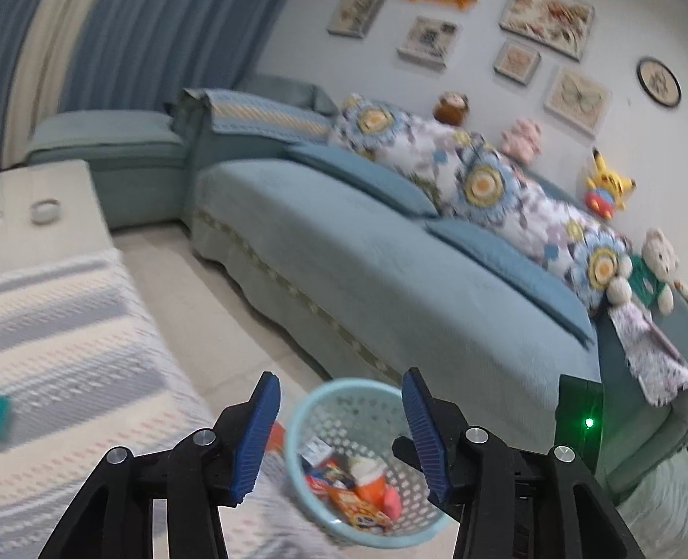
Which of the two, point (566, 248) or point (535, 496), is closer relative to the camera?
point (535, 496)

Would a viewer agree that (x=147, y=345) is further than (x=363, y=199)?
No

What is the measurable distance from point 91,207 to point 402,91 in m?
1.58

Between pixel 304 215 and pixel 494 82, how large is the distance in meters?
1.25

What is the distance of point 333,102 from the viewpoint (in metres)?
1.72

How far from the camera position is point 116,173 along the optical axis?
887mm

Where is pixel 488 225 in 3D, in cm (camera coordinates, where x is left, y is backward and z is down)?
(-53.6, -104.3, -20.7)

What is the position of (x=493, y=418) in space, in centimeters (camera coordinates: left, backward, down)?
(-34.7, -59.5, 31.3)

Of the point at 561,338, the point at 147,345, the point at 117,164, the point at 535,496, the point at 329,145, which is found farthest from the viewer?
the point at 329,145

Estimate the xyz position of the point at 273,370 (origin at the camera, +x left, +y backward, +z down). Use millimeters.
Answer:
(206, -849, 263)

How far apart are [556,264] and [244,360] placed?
109.9 centimetres

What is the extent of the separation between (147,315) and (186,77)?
2224mm

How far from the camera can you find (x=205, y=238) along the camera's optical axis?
1.10 m

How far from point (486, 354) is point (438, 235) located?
0.48 metres

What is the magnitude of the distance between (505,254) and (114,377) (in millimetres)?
1041

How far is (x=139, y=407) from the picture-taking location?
0.742 feet

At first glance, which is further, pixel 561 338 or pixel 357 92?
pixel 357 92

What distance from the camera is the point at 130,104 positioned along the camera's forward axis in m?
1.46

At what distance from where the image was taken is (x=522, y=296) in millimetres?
822

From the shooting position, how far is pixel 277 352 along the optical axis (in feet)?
3.00

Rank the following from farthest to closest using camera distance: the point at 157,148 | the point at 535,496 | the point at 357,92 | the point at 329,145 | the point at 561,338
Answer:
1. the point at 357,92
2. the point at 329,145
3. the point at 157,148
4. the point at 561,338
5. the point at 535,496

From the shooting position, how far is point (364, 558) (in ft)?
1.47

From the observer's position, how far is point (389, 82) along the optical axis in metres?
1.49
